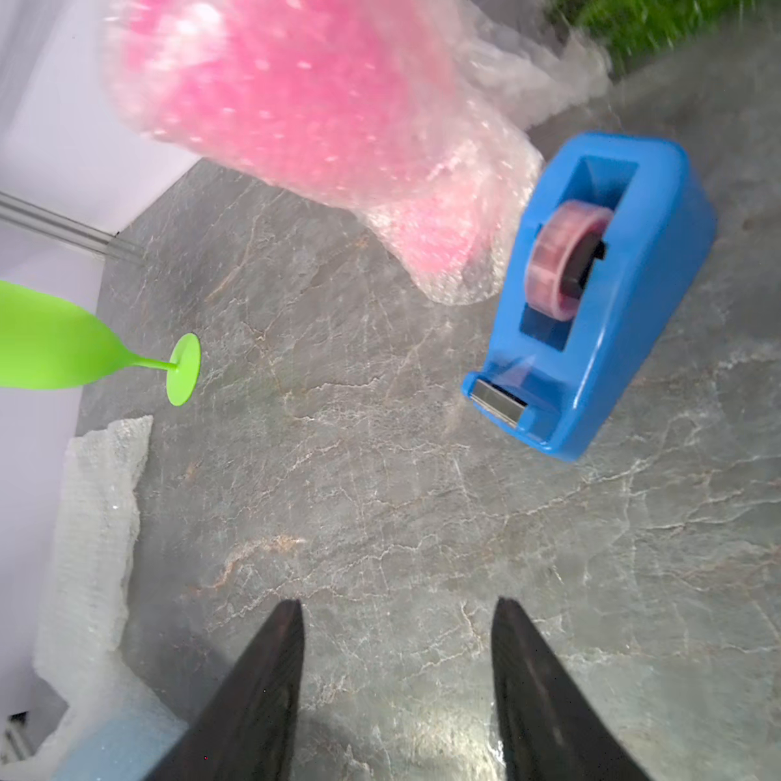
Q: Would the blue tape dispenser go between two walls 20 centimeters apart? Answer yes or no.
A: Yes
